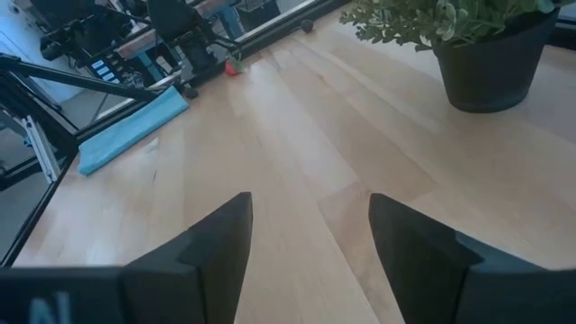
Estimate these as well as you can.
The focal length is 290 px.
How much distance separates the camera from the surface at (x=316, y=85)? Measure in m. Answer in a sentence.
The distance between the lens and the surface at (x=316, y=85) is 0.433 m.
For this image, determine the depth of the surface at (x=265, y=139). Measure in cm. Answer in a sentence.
Relative to the camera, the surface at (x=265, y=139) sits at a depth of 37.9 cm.
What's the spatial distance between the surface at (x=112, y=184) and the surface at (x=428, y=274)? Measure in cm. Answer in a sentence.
The straight-line distance between the surface at (x=112, y=184) and the surface at (x=428, y=274) is 50.3 cm.
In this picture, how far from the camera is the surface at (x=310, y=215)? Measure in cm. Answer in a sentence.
Relative to the camera, the surface at (x=310, y=215) sits at a depth of 25.9 cm.
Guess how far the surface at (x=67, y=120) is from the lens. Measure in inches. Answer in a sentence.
The camera sees the surface at (x=67, y=120) at a depth of 25.8 in.
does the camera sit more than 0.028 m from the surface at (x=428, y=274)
yes
